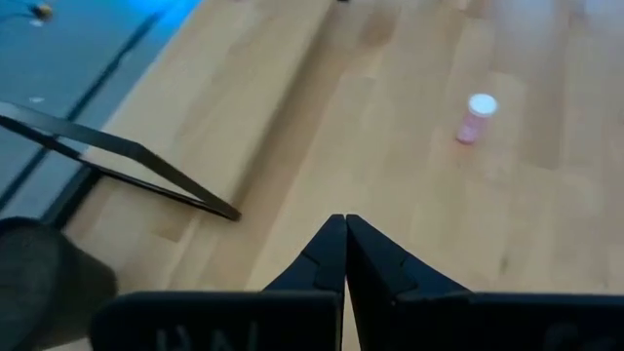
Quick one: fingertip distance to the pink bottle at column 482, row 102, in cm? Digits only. 29.1
